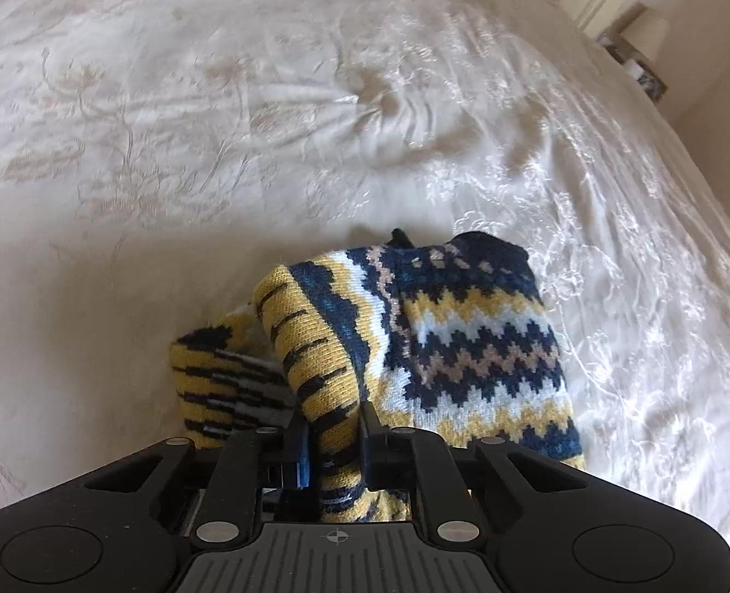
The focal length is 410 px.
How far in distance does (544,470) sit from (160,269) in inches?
7.85

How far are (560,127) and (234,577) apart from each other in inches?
24.90

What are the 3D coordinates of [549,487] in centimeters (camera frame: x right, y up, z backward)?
(4.2, -4.2, -7.7)

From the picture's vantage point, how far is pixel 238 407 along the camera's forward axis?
6.64 inches

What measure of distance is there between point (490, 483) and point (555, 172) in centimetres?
46.5

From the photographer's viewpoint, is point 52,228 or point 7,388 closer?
point 7,388

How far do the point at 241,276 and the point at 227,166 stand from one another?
0.087 meters

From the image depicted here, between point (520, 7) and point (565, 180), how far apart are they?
86.7 centimetres

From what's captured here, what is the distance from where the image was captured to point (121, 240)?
19.5 centimetres

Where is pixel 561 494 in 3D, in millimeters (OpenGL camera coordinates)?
(39, -38, -66)

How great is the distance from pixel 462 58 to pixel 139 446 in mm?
613

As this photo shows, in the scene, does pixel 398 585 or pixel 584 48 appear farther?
pixel 584 48

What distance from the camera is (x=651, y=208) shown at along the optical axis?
564 millimetres

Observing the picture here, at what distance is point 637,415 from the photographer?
12.29 inches

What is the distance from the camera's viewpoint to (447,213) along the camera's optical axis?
31.4 centimetres

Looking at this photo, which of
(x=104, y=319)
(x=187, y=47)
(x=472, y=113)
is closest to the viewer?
(x=104, y=319)

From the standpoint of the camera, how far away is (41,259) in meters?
0.167

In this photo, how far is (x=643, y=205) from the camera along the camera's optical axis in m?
0.553

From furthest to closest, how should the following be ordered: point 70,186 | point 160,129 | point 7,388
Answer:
point 160,129, point 70,186, point 7,388

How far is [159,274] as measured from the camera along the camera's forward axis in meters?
0.197

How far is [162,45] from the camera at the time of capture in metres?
0.290

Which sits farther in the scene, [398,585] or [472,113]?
[472,113]

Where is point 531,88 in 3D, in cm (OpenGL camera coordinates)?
(29.3, 36.3, -60.1)
